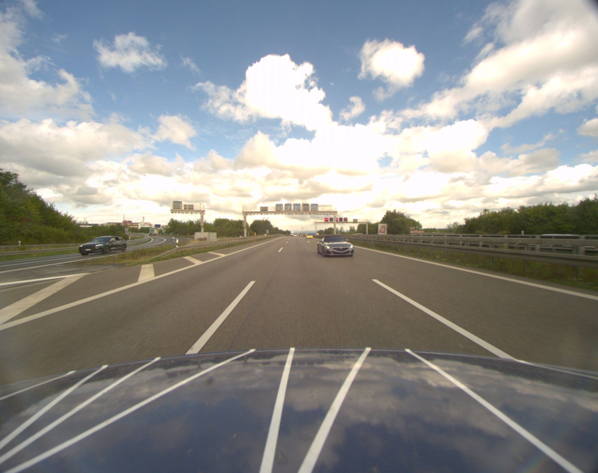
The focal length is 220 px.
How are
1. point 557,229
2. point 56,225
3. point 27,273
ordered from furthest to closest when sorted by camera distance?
point 56,225 > point 557,229 > point 27,273

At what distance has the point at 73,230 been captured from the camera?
61.4m

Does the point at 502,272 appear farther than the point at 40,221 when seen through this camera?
No

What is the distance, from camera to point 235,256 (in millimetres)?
16514

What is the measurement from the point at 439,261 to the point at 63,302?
1492 centimetres

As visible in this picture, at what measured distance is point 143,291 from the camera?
683cm

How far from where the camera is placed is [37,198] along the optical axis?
178 ft

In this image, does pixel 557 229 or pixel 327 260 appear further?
pixel 557 229

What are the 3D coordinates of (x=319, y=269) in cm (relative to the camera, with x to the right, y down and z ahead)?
(91, 149, 1032)

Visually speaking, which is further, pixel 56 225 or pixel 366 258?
pixel 56 225

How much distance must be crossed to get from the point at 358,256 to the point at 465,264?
5743mm

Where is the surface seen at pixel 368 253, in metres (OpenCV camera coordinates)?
(5.15, 1.26, 16.90)

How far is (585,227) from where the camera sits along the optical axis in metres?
42.3

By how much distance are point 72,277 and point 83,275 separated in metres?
0.49

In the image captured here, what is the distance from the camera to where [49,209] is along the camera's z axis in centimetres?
5649

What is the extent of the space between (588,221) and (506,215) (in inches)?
945

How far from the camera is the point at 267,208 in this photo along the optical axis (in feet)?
159

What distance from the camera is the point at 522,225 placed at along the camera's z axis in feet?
179

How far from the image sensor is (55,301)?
19.7 ft

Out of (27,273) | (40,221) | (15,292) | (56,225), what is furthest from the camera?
(56,225)

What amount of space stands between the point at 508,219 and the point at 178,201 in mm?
76962

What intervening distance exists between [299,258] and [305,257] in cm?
83

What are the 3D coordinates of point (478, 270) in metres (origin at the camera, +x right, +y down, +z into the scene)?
(7.21, 1.35, 9.22)
